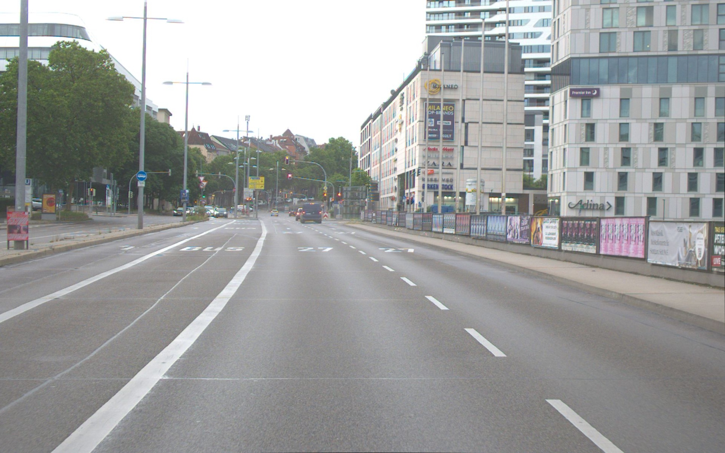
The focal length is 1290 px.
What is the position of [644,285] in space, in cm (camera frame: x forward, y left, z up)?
(2325, -510, -114)

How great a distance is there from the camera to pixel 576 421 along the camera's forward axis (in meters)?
9.24

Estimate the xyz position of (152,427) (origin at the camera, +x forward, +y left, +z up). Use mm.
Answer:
(8950, 1437, -1415)

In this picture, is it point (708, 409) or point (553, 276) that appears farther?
point (553, 276)

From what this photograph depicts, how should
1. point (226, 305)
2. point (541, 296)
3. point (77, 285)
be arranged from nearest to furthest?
point (226, 305)
point (541, 296)
point (77, 285)

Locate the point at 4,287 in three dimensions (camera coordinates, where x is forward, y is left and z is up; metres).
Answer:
(23.18, 6.38, -1.17)

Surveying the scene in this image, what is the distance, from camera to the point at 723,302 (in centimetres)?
1900

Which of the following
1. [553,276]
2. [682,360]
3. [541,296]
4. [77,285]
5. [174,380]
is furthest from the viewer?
[553,276]

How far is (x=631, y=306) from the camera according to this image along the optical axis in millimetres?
20208

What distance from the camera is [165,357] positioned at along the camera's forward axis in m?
13.0

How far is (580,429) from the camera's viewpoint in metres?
9.07

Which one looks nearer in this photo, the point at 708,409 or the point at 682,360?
the point at 708,409

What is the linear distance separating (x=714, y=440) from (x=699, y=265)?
1639cm

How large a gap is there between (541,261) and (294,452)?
25.7 metres

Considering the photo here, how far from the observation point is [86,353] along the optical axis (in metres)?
13.5

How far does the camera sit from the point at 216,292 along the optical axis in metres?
22.0

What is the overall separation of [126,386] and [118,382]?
40 centimetres

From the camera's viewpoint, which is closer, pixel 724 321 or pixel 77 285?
pixel 724 321

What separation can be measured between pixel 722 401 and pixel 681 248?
15658mm

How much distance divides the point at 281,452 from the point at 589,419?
8.29 feet

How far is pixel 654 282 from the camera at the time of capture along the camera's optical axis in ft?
79.9

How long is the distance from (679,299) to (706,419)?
1072 centimetres

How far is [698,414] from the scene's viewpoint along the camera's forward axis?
9609 millimetres
